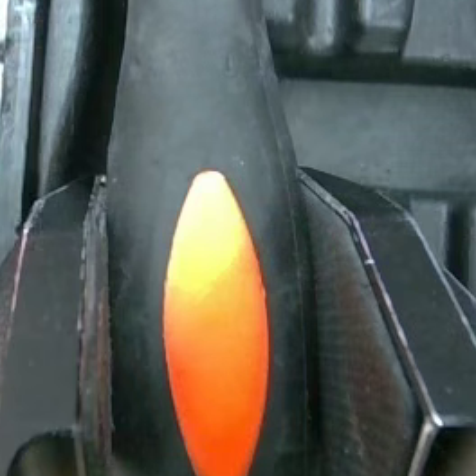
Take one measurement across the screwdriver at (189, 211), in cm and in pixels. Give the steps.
Actual span ~ 2.3 cm
Edge pixels: (107, 215), (302, 207)
Apparent span = sqrt((302 - 107)**2 + (215 - 207)**2) = 195 px
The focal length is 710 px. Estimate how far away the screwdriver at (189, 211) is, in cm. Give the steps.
Distance = focal length * actual span / apparent span = 710 * 2.3 / 195 = 8.4 cm
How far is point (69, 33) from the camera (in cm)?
9.8
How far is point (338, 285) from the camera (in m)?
0.076
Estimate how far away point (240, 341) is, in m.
0.078
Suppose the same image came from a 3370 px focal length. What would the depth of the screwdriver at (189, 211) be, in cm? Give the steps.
Distance = focal length * actual span / apparent span = 3370 * 2.3 / 195 = 39.7 cm
